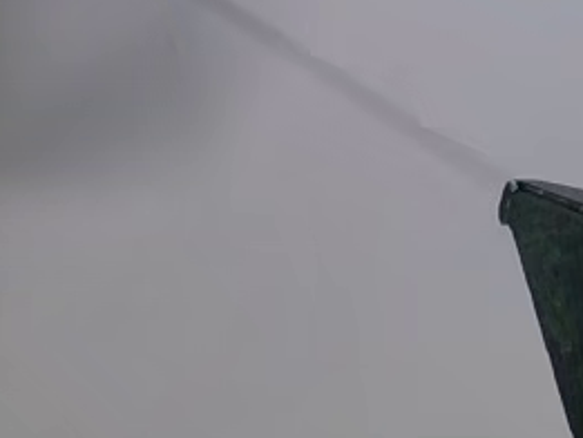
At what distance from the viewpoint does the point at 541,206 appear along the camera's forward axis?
4.05 inches

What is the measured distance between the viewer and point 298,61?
1.078ft

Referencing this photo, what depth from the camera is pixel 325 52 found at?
333mm

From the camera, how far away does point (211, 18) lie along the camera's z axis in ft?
1.096
